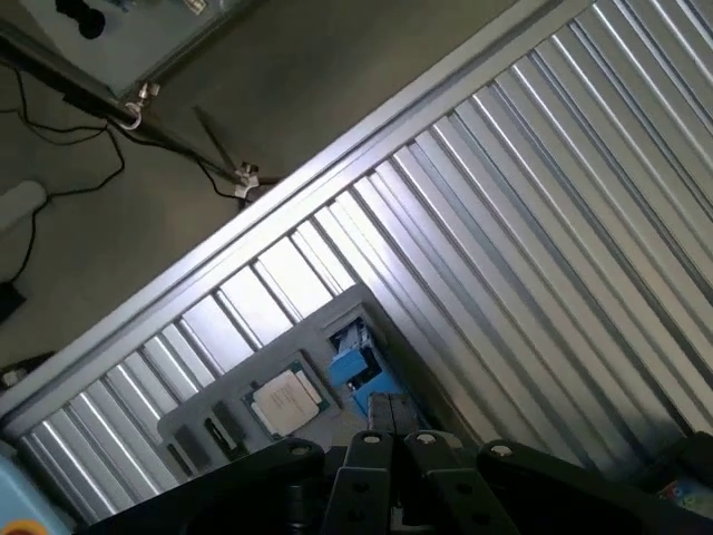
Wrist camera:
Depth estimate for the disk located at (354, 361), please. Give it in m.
About 0.194 m from the camera.
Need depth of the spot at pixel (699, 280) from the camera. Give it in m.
Depth: 0.350 m.
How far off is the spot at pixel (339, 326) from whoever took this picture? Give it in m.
Approximately 0.317 m.
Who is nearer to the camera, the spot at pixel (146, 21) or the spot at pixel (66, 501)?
It's the spot at pixel (66, 501).
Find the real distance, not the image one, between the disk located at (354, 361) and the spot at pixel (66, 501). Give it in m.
I'd say 0.329 m.
